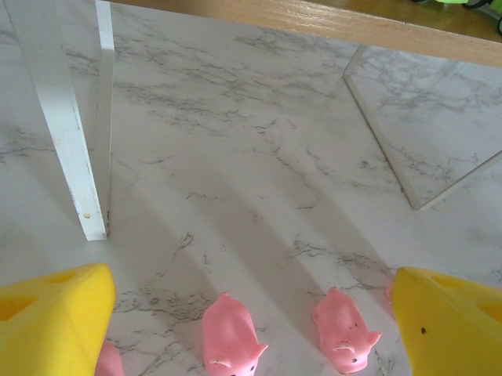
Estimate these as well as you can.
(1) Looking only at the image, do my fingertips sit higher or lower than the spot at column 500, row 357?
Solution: higher
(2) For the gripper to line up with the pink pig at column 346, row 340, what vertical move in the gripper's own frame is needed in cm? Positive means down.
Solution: +9.6
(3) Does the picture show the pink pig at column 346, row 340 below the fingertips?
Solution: yes
